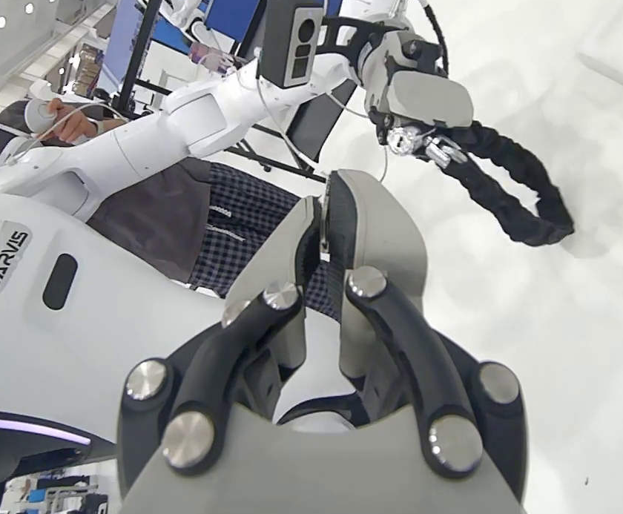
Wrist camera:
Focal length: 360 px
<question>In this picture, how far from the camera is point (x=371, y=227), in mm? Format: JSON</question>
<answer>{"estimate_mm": 102}</answer>
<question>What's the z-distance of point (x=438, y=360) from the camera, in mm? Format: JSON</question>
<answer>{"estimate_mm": 73}</answer>
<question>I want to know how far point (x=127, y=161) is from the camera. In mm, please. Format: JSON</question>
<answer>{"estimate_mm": 524}</answer>
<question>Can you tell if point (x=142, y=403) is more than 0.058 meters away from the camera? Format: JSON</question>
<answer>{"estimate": true}</answer>
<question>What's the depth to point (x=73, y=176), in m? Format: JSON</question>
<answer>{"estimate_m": 0.52}</answer>
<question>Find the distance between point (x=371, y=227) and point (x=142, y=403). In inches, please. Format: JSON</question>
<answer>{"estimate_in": 3}</answer>
